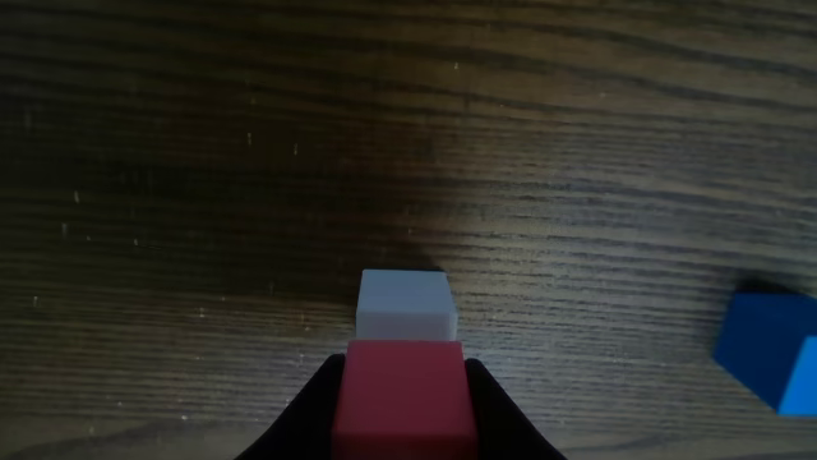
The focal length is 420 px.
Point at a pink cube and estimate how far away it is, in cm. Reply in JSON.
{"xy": [402, 412], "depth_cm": 7.4}
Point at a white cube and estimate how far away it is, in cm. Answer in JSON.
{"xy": [407, 304], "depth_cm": 11.3}
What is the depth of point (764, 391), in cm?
12.2
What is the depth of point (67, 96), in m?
0.112
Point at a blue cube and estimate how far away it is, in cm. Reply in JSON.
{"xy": [770, 366], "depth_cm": 12.0}
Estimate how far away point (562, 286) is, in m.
0.132
